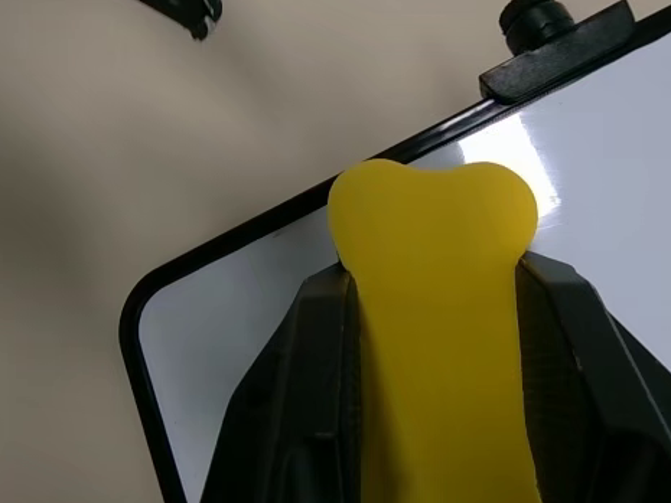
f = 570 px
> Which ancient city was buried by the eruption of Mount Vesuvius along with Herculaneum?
Pompeii
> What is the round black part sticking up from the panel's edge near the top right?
Knob
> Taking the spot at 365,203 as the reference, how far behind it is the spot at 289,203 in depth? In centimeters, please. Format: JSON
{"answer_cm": 2.3}
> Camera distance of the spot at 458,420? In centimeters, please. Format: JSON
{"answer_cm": 9.0}
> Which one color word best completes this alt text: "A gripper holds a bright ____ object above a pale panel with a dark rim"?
Yellow
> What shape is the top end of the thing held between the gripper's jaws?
Two rounded lobes with a dip between
